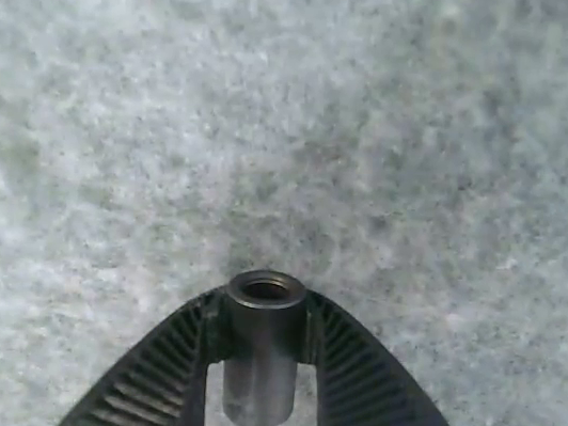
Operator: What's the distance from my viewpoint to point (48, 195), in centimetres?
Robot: ~12.4cm.
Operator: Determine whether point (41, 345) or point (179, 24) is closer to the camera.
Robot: Point (179, 24).
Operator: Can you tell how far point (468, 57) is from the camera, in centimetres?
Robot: ~11.1cm.
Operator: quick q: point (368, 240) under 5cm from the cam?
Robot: Nope.
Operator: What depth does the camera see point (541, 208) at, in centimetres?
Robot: ~12.1cm.
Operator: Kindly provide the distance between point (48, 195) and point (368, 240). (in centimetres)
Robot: ~8.2cm.
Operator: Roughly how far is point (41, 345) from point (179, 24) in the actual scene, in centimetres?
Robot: ~9.4cm.
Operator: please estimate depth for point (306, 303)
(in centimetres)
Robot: ~11.5cm.
